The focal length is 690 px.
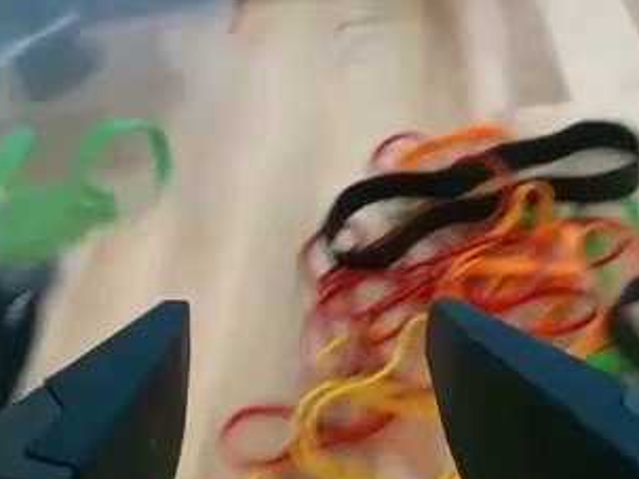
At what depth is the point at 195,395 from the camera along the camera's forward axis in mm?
292

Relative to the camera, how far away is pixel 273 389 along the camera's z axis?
0.285 meters

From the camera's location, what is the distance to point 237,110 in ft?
1.447

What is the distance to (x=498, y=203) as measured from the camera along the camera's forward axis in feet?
1.010

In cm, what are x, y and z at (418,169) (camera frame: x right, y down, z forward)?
(4.9, -3.6, 35.4)

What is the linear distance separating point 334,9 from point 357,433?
0.346m

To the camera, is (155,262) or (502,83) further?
(502,83)

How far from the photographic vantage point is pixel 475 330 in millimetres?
94

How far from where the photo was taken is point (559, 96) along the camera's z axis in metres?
0.372

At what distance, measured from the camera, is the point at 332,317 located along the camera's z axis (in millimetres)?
302

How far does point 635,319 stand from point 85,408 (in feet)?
0.760

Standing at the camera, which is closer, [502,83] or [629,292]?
[629,292]

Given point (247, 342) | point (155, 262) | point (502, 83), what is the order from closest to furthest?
point (247, 342) → point (155, 262) → point (502, 83)

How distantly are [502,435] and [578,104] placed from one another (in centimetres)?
31.5

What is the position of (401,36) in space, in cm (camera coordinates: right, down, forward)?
(5.3, -13.4, 45.4)

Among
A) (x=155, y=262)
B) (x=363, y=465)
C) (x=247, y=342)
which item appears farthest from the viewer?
(x=155, y=262)

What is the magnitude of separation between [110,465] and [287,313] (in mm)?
249

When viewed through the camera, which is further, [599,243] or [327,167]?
[327,167]

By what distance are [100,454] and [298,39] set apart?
457 mm

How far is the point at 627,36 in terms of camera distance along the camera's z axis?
0.393m

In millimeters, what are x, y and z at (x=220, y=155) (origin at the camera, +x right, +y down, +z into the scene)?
(-61, -51, 411)

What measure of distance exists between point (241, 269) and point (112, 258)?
81 millimetres

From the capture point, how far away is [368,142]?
0.385 meters
